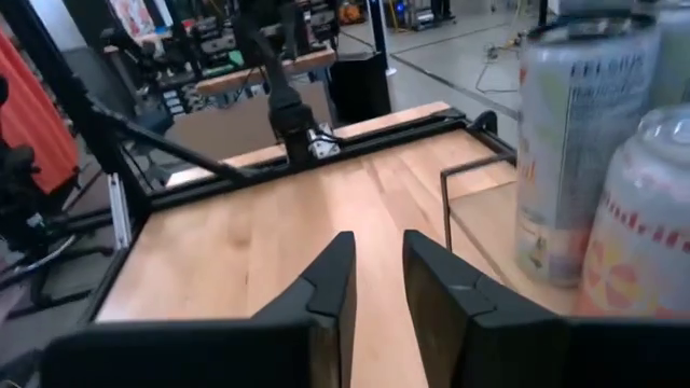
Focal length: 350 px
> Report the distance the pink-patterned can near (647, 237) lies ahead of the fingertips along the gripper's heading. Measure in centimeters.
2.1 centimeters in the pointing direction.
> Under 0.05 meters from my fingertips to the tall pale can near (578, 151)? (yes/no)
no
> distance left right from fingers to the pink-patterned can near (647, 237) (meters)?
Looks like 0.103 meters right.
